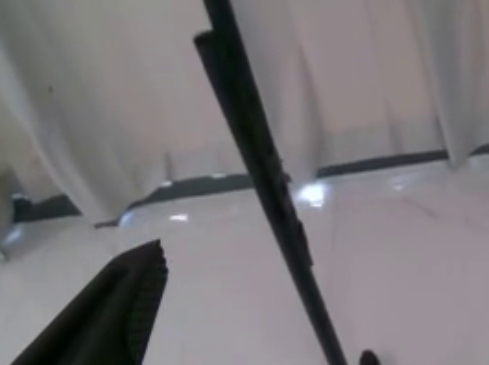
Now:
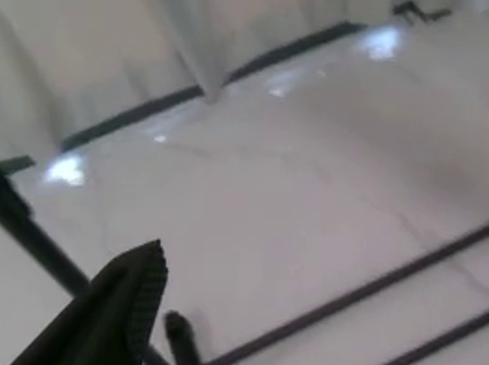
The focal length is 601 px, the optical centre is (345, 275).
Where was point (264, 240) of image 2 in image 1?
[466, 312]
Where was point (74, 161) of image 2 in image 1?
[322, 188]
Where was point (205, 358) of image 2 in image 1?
out of view
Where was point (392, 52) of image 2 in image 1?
out of view
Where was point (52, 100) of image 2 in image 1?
[321, 134]
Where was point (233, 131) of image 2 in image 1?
[465, 201]
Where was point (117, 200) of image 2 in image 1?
[348, 233]
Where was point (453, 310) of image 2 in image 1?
out of view
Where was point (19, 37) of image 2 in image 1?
[314, 80]
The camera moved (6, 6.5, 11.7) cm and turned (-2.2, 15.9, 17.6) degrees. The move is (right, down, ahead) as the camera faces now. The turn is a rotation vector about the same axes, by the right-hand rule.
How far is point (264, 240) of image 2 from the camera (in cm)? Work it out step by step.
Same point in image 1: (466, 312)
Lens distortion: small
Corrected for the turn = (466, 312) rotated by (2.2, -15.9, -17.6) degrees = (302, 276)
Parallax in x = 302 - 264 = 38 px
Pixels from centre = 302 - 345 = -43 px
Depth = (focal length * move right - pixels from centre * move ahead) / parallax = (601 * 6 - (-43) * 11.7) / 38 = (3606 - (-503.1)) / 38 = 4109.1 / 38 = 108.1 cm
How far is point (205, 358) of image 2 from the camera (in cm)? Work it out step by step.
Same point in image 1: out of view, so can't triangulate
Estimated depth: about 95.5 cm
